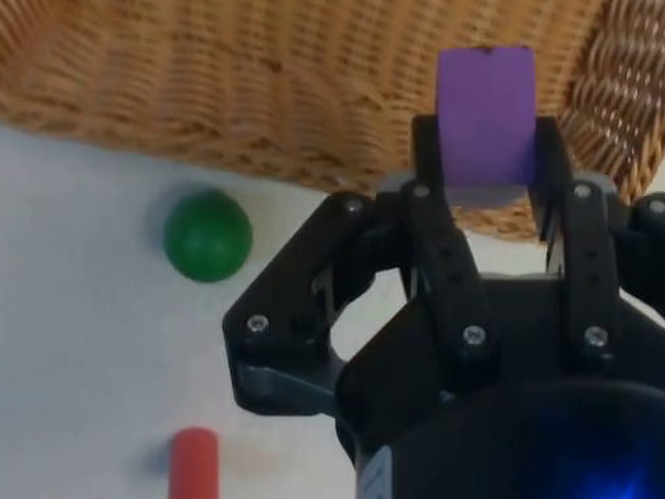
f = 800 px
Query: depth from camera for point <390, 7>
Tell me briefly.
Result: About 35.5 centimeters.
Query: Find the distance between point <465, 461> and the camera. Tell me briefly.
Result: 11.2 centimeters or so.
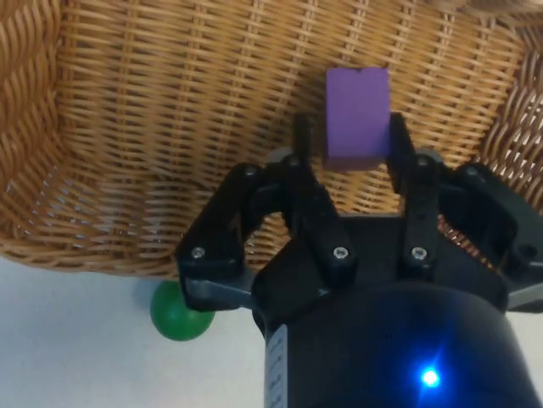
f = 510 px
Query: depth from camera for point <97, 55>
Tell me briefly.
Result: About 25.0 centimeters.
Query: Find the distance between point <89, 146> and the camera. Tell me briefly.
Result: 27.4 centimeters or so.
